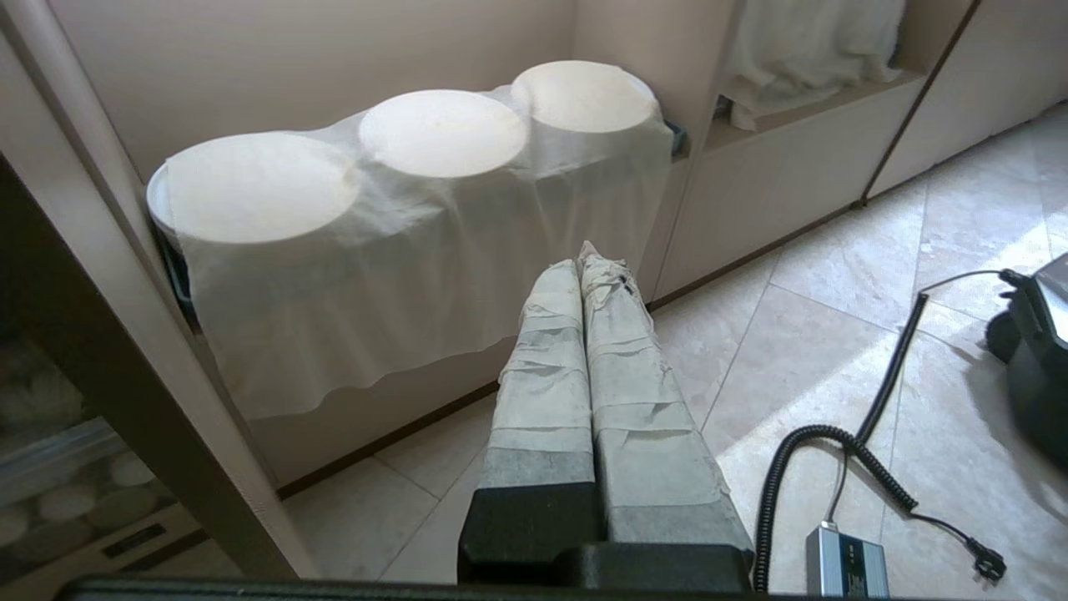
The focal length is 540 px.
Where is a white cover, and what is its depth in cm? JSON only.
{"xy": [433, 158], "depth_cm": 75.0}
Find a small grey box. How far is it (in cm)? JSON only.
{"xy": [843, 568], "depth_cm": 80.9}
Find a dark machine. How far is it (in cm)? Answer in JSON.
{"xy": [1035, 351], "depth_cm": 104.5}
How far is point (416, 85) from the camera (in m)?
0.95
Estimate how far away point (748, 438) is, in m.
1.04
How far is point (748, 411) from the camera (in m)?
1.08
